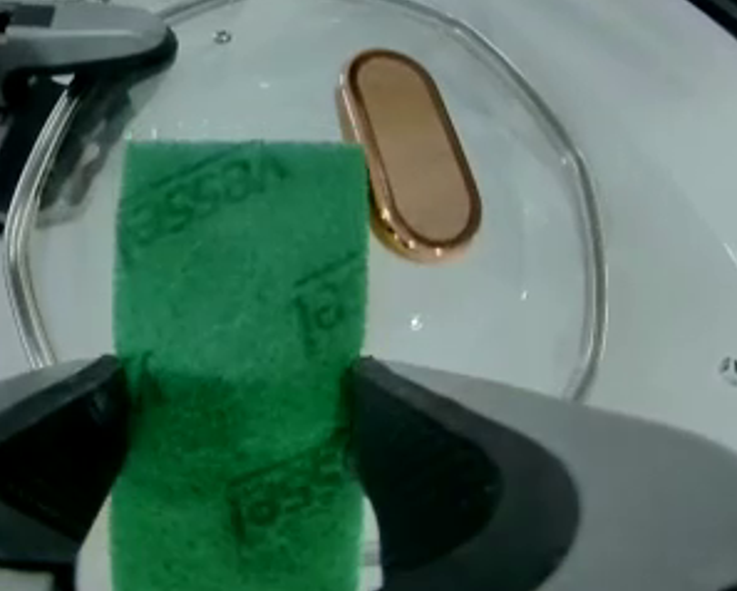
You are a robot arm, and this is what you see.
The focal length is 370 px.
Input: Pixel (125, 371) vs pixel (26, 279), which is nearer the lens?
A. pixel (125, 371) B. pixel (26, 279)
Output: A
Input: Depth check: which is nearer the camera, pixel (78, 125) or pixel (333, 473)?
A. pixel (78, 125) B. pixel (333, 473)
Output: B
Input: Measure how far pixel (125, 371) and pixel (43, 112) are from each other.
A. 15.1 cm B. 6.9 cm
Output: A
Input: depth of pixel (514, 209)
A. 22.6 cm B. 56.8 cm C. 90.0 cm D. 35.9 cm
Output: A
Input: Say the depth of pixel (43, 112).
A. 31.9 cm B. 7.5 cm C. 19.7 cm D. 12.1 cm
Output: D
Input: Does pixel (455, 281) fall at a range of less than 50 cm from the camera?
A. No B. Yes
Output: B
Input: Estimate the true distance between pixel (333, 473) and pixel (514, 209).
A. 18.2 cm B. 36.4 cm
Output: A
